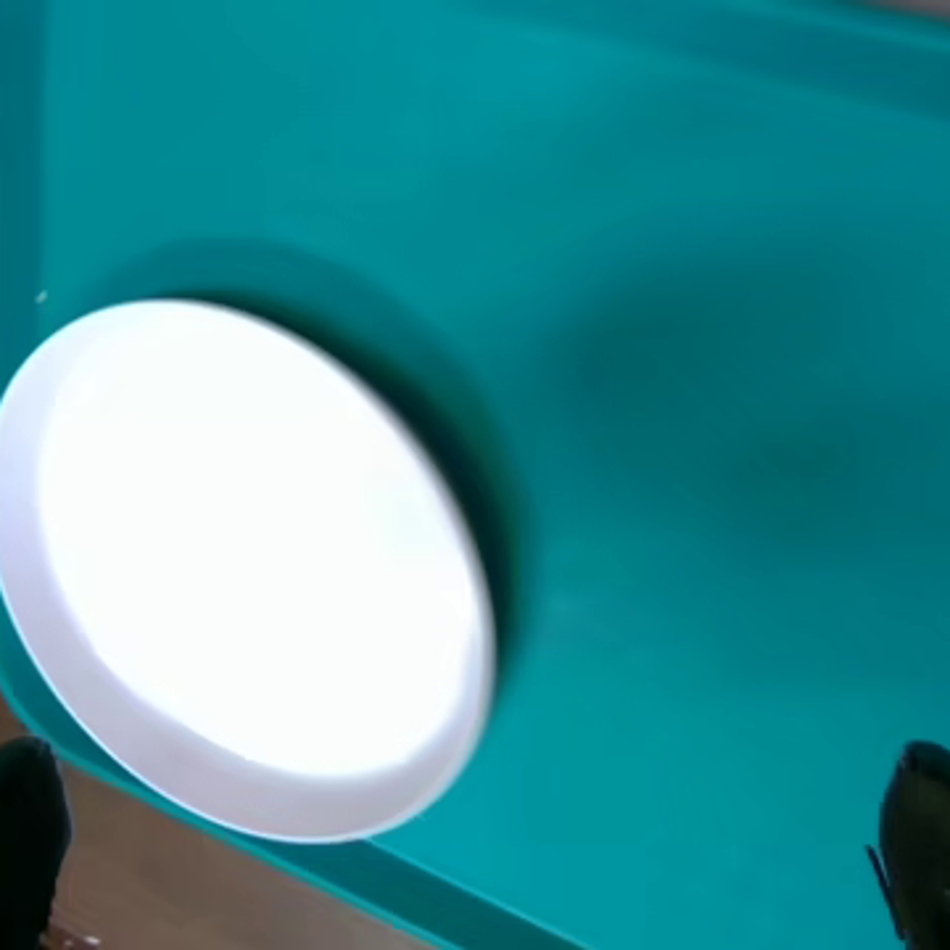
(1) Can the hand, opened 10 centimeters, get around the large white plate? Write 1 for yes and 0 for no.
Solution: 0
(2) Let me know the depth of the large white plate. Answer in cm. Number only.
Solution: 29.6
